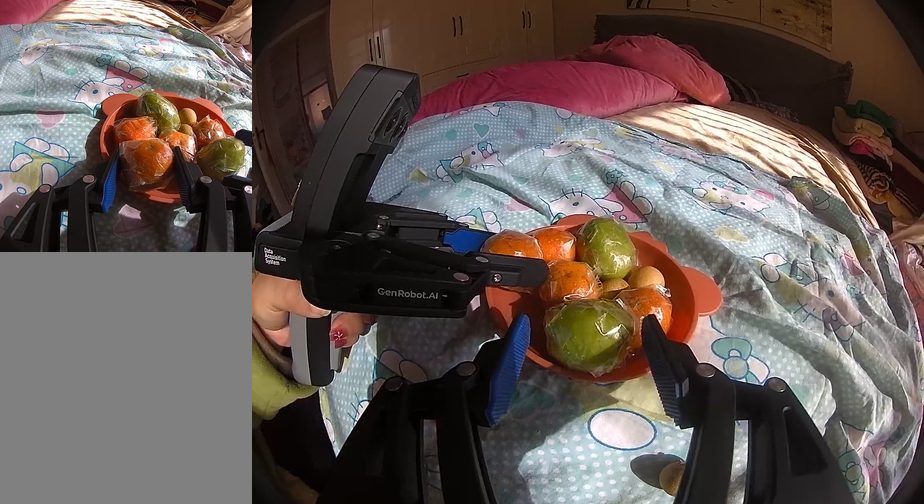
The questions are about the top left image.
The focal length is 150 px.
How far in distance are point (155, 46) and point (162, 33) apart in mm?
125

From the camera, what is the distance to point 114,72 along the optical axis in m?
0.204

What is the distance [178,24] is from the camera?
510 mm

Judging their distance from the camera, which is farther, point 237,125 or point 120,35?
point 120,35

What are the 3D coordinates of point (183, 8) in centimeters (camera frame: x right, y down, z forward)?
(50.1, -110.1, 101.1)

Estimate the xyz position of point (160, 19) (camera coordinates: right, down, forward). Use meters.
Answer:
(0.137, -0.461, 0.516)

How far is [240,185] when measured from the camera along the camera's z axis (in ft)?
0.269

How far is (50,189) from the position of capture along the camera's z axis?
0.238ft

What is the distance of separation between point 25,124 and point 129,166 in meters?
0.125

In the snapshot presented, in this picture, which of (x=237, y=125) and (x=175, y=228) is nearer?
(x=175, y=228)

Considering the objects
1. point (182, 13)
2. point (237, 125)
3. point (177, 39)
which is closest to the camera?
point (237, 125)

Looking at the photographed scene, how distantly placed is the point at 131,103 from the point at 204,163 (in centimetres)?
10.3

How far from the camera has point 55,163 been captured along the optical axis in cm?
12.7

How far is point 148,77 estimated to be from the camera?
0.204 m

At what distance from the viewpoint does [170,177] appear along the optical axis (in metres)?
0.101

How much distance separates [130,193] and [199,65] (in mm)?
293

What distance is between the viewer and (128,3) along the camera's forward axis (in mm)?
635

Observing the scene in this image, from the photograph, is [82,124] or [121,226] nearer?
[121,226]

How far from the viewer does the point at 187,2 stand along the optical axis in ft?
3.299

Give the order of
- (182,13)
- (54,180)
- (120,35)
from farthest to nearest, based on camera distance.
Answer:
(182,13) → (120,35) → (54,180)

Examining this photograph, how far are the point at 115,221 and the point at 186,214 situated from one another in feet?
0.209

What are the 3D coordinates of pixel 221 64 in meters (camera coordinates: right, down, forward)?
(0.240, -0.155, 0.306)

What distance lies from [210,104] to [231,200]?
160mm
